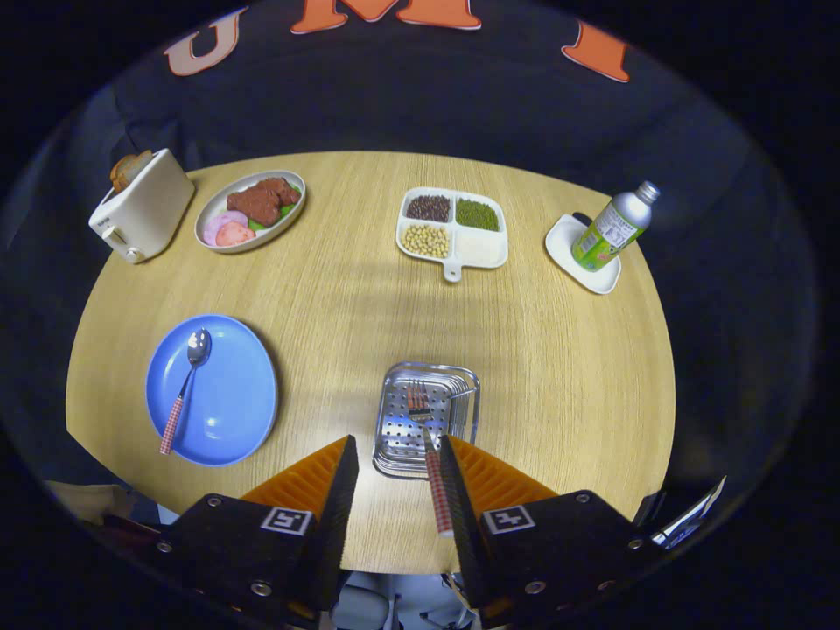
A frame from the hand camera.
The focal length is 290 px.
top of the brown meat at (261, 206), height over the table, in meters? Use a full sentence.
The top of the brown meat at (261, 206) is 0.036 m above the table.

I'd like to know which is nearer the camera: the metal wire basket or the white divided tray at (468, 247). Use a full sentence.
Of the two, the metal wire basket and the white divided tray at (468, 247), the one nearest the camera is the metal wire basket.

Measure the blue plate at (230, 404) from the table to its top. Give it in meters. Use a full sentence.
As it sits, the blue plate at (230, 404) is 0.019 m tall.

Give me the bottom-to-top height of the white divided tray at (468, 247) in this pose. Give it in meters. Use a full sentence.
The white divided tray at (468, 247) rises 0.020 m from the table.

